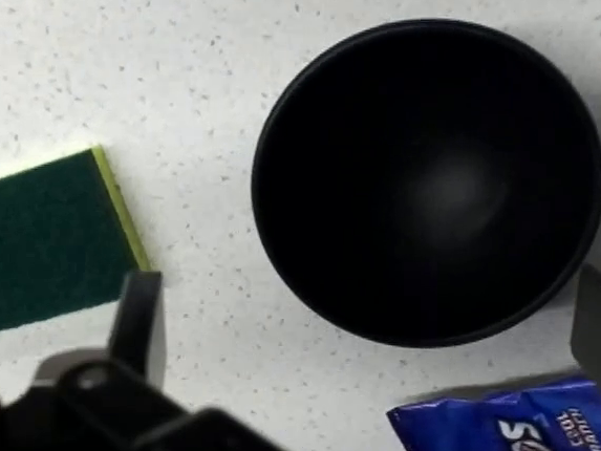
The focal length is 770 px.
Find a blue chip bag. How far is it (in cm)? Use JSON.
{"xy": [552, 421], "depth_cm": 32.9}
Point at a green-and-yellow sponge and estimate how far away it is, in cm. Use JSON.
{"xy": [21, 248], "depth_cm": 35.6}
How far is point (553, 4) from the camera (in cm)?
30.3
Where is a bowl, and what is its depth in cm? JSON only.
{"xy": [431, 169], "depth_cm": 32.9}
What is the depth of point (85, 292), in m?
0.359
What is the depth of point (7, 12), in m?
0.340
